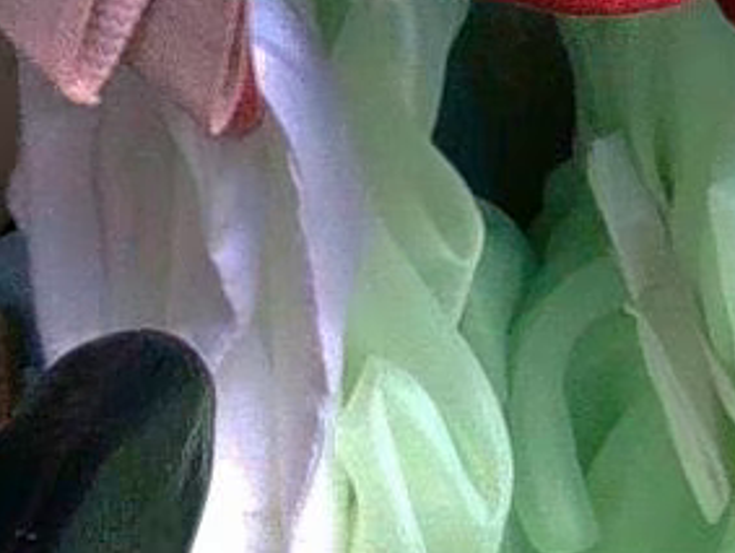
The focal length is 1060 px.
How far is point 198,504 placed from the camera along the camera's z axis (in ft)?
0.349

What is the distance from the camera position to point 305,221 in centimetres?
15.0

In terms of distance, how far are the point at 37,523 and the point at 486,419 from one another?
0.170 m

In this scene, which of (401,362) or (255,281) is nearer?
(255,281)

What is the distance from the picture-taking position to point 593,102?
1.174ft

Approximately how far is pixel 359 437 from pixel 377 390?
0.41 inches

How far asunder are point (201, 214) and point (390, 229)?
0.093 metres

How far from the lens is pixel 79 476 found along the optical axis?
0.246 ft

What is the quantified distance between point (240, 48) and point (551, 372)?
292mm

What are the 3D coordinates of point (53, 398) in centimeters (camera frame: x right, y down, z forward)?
(-2.5, 1.0, 8.8)

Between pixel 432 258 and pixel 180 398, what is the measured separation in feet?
0.498

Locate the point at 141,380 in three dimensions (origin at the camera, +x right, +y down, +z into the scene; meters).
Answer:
(-0.019, 0.009, 0.092)

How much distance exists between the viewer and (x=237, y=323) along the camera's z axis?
6.60 inches

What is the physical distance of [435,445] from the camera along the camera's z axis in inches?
8.52

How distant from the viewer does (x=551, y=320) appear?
1.251ft

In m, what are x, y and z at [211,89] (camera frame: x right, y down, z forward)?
(-0.016, -0.019, 0.113)

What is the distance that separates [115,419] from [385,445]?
0.413 feet

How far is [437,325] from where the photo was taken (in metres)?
0.227

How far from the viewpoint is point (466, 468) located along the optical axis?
23.0cm
